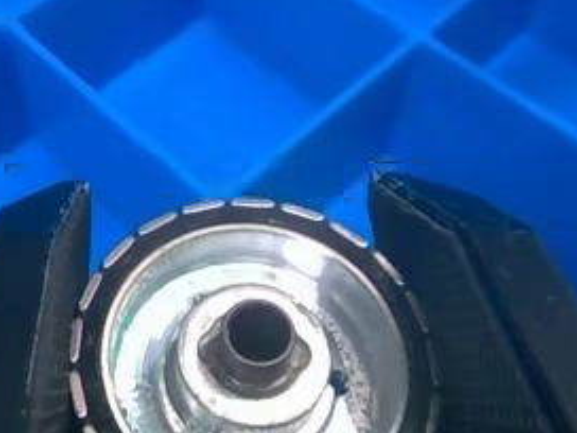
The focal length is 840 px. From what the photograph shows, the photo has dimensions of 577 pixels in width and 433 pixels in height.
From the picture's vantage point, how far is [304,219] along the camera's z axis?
0.312 feet

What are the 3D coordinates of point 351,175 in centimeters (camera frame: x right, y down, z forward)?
(1.2, -0.8, 17.2)

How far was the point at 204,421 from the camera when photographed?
82 millimetres

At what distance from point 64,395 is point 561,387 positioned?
4.4 centimetres

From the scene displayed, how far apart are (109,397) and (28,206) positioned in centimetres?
2.6

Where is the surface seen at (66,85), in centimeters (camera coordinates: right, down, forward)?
(-4.1, -2.4, 15.0)

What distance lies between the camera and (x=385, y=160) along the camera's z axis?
0.179m

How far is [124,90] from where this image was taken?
7.32 inches

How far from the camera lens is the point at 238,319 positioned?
0.084 m

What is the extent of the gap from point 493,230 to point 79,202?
4.7 centimetres

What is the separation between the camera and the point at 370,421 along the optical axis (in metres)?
0.086

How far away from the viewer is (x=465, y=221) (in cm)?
9.2

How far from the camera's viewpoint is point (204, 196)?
0.136 metres

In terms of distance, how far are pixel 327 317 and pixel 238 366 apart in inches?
0.55

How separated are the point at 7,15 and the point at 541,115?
0.099 metres

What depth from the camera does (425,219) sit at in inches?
3.78

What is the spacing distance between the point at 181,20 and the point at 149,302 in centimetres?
11.7

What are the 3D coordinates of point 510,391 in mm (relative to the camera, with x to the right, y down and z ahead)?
(18, 14, 75)
